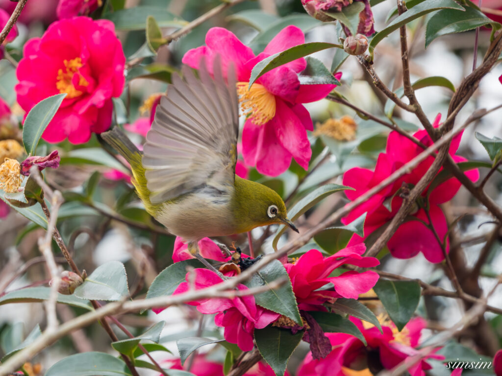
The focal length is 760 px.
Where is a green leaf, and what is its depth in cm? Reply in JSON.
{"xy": [287, 58], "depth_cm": 35.2}
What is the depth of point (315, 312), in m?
0.361
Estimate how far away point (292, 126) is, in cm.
39.2
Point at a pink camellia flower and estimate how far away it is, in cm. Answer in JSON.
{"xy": [266, 99], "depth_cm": 39.5}
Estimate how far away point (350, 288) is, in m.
0.335
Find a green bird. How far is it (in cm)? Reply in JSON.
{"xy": [197, 162], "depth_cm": 40.1}
